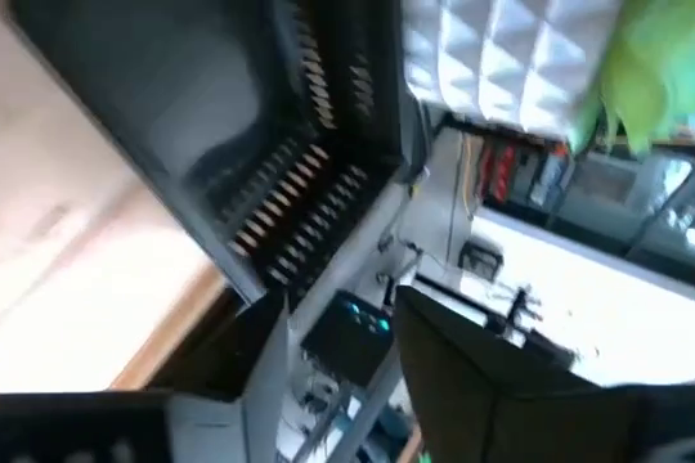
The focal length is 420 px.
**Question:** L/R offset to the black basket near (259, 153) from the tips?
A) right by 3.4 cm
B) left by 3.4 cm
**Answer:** B)

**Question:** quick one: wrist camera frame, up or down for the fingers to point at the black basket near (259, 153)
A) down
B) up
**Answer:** B)

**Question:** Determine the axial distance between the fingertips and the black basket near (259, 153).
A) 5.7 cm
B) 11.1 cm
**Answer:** B)

